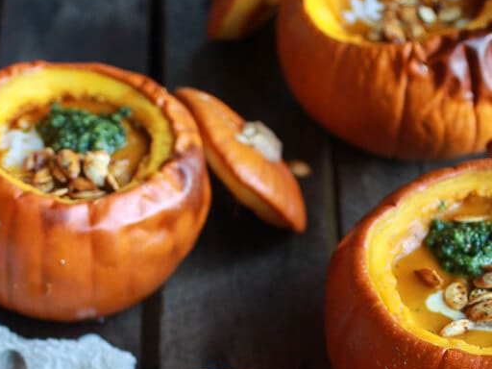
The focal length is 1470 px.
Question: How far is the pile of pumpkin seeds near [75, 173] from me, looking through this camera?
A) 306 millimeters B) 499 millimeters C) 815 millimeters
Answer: C

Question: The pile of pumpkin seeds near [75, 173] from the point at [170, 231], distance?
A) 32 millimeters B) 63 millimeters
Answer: B

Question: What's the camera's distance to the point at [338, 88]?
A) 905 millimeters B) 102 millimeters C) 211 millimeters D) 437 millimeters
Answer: A

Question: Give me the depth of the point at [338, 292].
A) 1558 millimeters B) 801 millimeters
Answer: B

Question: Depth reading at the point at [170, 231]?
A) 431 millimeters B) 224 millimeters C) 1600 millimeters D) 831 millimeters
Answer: D

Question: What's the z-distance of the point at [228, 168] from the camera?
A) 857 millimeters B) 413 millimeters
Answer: A

